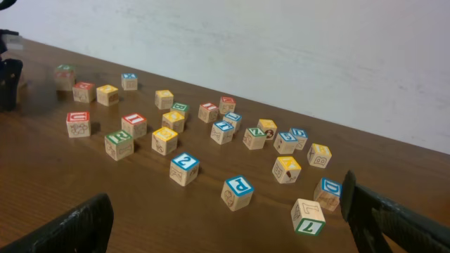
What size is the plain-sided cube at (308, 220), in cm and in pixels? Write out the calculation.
Real size ≈ 4.1 cm
Opposite edges: (308, 200), (308, 234)
Size in the image = 234 − 200 = 34 px
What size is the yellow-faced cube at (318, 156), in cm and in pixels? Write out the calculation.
Real size ≈ 3.9 cm
Opposite edges: (316, 166), (321, 145)
Size in the image = √((321 − 316)² + (166 − 145)²) = 22 px
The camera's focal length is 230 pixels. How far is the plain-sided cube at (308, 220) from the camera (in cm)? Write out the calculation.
Depth = focal length × real size ÷ size in the image = 230 × 4.1 ÷ 34 = 27.7 cm
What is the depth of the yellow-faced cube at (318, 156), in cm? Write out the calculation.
Depth = focal length × real size ÷ size in the image = 230 × 3.9 ÷ 22 = 40.8 cm
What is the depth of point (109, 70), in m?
0.608
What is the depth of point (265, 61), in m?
0.565
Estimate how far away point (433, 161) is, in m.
0.528
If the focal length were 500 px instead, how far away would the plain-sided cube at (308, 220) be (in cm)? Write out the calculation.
Depth = focal length × real size ÷ size in the image = 500 × 4.1 ÷ 34 = 60.3 cm
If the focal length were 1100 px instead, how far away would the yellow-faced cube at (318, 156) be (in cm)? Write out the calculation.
Depth = focal length × real size ÷ size in the image = 1100 × 3.9 ÷ 22 = 195.0 cm
